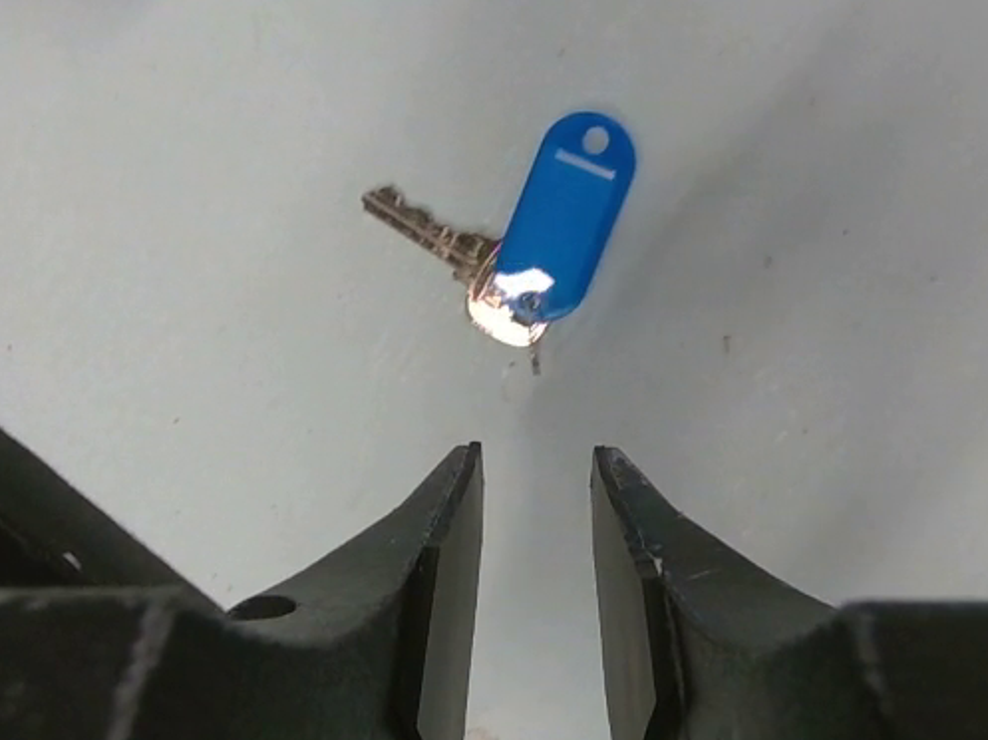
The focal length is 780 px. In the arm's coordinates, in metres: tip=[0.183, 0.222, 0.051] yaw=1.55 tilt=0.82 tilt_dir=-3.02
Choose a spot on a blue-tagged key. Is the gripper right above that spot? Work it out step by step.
Blue-tagged key: pixel (543, 243)
Spot straight below the gripper: (561, 435)
Gap right in the image ≈ -0.003 m
Gap up in the image ≈ 0.046 m
Image right, in the arm's axes = (cos(yaw), sin(yaw)) = (cos(1.55), sin(1.55)) = (0.021, 1.000)
Image up, in the arm's axes = (-sin(yaw), cos(yaw)) = (-1.000, 0.021)
Move = gap right * image right + gap up * image up = -0.003 * (0.021, 1.000) + 0.046 * (-1.000, 0.021) = (-0.046, -0.002) m
New position = tip + move = (0.183, 0.222) + (-0.046, -0.002) = (0.137, 0.220) m
Length of the move = sqrt((-0.046)^2 + (-0.002)^2) = 0.046 m
Lined up (within 0.02 m)? 0.046 >= 0.02, so no
